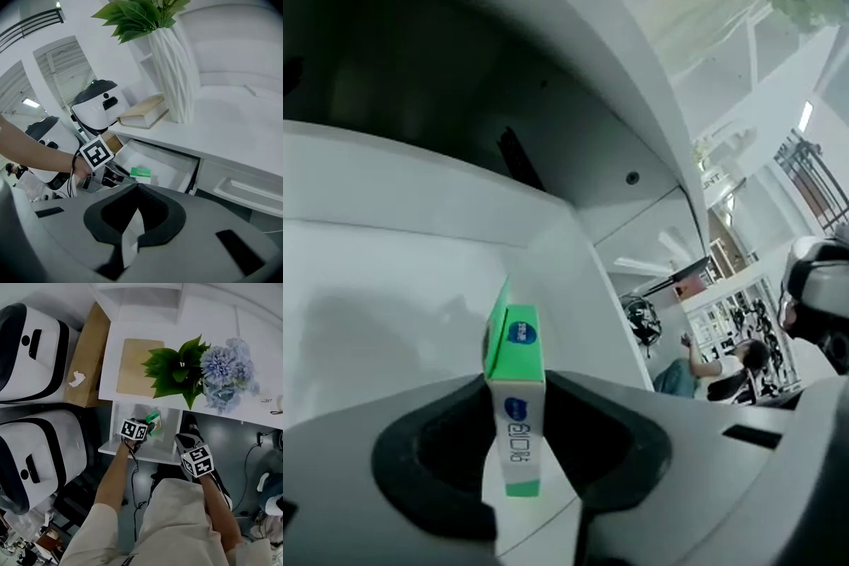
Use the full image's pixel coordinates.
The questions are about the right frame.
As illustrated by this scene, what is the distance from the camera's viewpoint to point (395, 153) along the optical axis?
0.294 ft

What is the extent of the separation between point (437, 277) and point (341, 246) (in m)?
0.082

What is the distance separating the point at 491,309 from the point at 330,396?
14.2 cm

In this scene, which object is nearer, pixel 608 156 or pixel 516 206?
pixel 516 206

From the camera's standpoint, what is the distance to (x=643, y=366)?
0.194m

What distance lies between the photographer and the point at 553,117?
0.894 ft

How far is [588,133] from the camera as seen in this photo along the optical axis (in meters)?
0.242

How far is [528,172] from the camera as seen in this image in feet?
1.006

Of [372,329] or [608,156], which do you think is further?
[608,156]

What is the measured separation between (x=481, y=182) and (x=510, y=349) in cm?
12.5

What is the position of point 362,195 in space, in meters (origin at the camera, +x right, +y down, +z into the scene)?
(-0.137, -0.062, 0.097)

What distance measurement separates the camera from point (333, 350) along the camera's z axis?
3.05 inches

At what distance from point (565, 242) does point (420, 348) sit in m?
0.176

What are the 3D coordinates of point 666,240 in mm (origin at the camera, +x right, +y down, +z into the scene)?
(144, -58, 301)

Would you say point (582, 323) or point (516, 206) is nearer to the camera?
point (516, 206)

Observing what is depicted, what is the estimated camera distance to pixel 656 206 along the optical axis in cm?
21.0

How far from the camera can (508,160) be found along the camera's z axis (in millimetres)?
331
